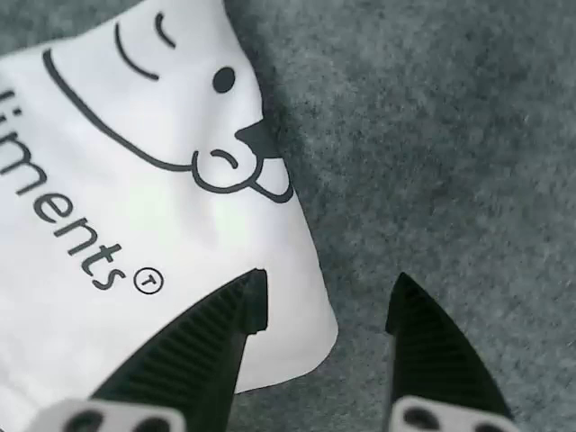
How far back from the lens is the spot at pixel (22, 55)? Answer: 0.156 m
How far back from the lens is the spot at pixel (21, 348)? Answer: 0.183 m
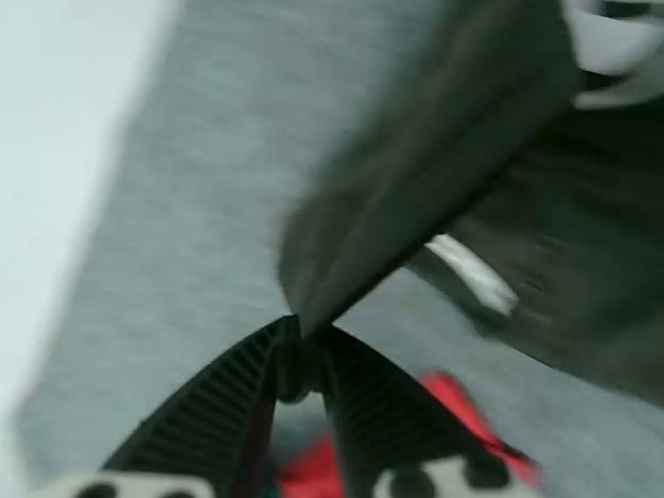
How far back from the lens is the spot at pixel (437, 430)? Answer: 0.088 m
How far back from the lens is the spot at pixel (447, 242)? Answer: 0.249 m
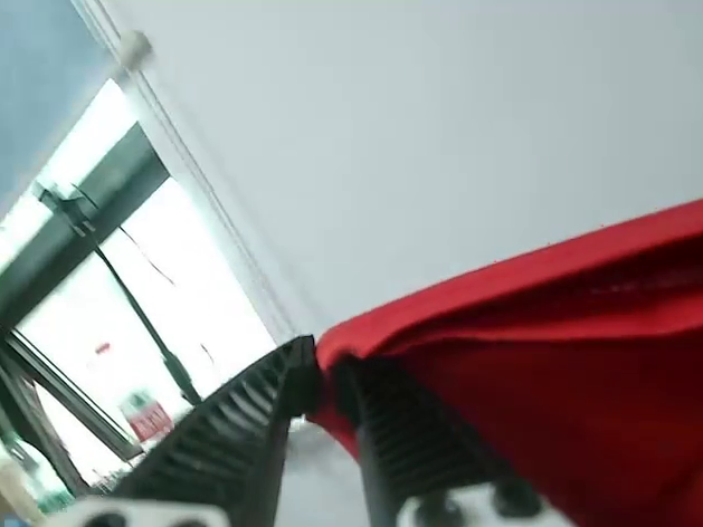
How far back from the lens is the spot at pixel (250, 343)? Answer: 1.192 m
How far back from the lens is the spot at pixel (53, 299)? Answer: 1.412 m
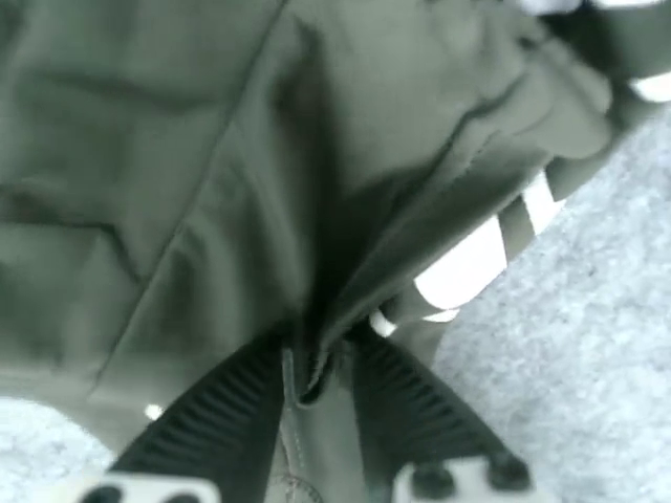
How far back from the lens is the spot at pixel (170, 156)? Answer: 0.109 m
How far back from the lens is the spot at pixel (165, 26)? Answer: 0.098 m
